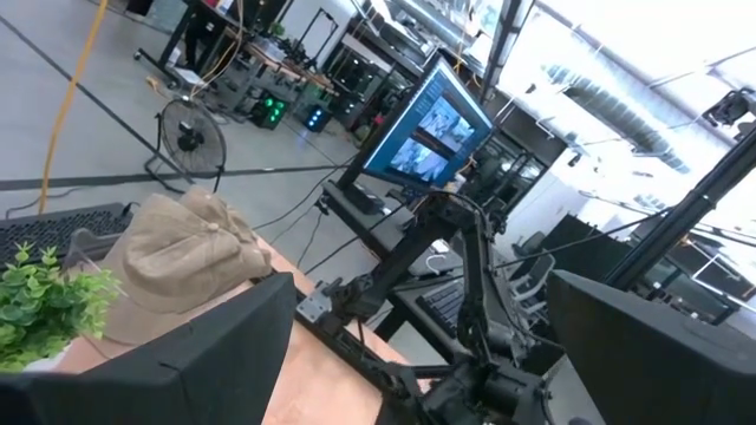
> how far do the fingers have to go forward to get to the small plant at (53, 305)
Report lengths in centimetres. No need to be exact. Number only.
22
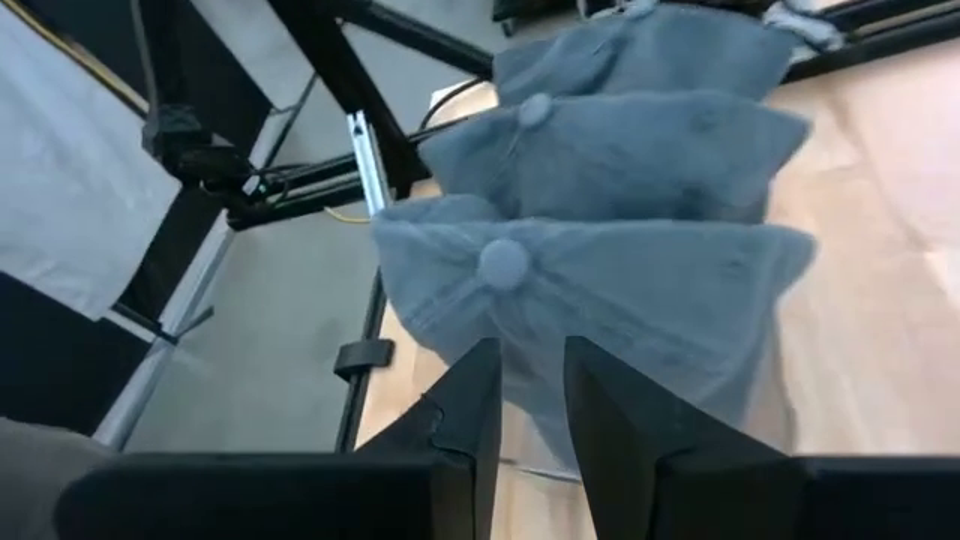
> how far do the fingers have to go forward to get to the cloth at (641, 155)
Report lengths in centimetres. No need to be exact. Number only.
11
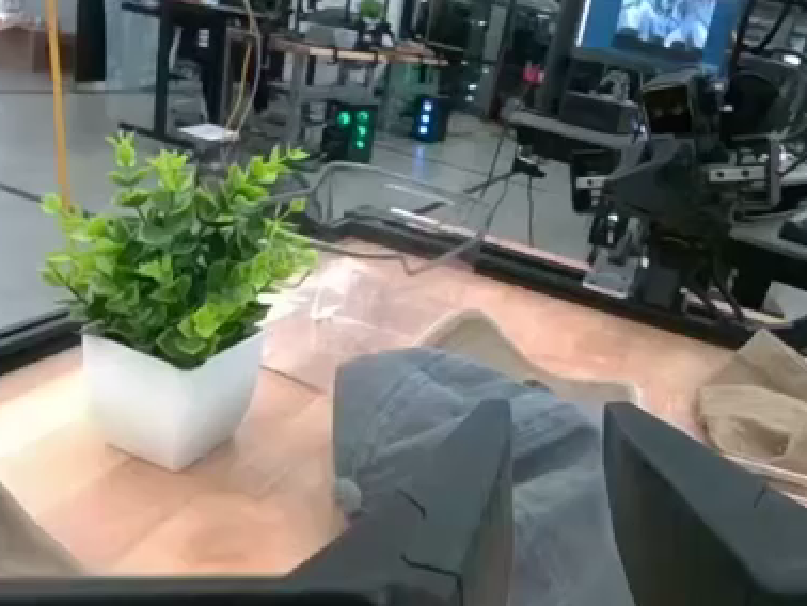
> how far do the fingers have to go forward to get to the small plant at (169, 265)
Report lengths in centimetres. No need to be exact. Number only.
21
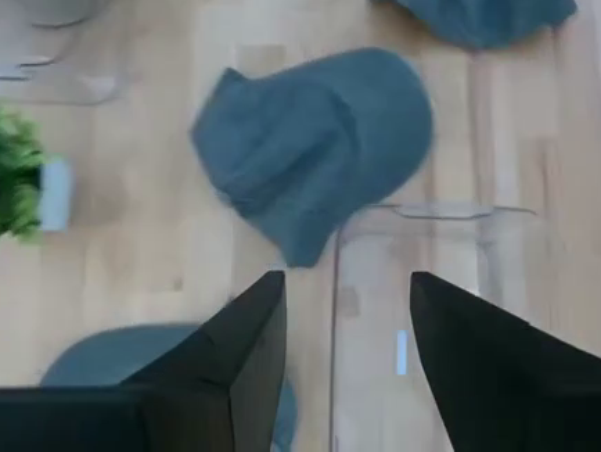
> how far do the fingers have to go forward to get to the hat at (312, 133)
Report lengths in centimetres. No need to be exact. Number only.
29
